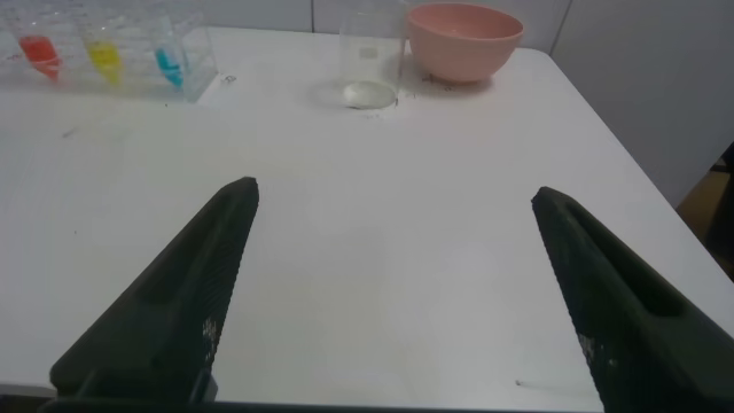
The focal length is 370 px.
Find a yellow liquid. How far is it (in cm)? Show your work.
Location: (106, 59)
Edges: (99, 41), (113, 84)
Size in the image = √((113 − 99)² + (84 − 41)²) = 45 px
Actual size ≈ 4.7 cm
Distance from the camera = focal length × actual size / size in the image = 370 × 4.7 / 45 = 38.6 cm
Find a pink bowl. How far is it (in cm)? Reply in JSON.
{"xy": [477, 28], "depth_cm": 52.5}
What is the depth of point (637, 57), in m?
0.616
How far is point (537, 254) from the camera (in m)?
0.289
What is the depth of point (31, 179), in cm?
32.1
